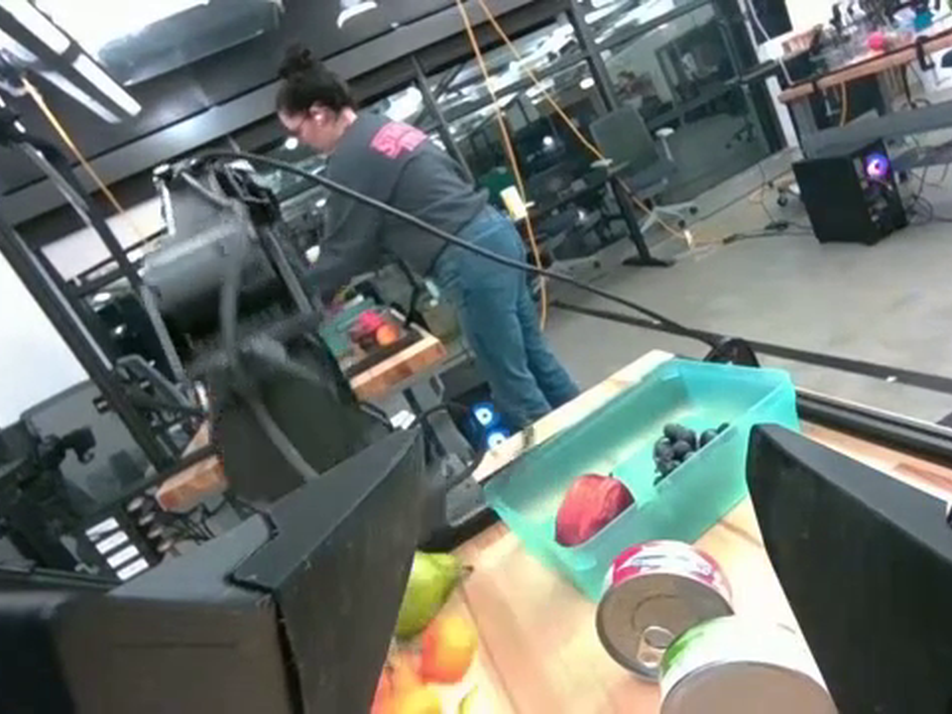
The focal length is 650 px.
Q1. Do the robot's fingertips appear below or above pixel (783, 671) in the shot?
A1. The robot's fingertips appear above pixel (783, 671) in the shot.

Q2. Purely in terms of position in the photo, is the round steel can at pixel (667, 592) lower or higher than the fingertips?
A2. In the photo, the round steel can at pixel (667, 592) appears lower than the fingertips.

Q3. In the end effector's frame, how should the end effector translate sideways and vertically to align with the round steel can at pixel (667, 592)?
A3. Move the gripper 6.5 centimetres to the right and 21.1 centimetres down.

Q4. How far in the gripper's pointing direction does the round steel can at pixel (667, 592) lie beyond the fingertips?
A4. About 21.3 centimetres.

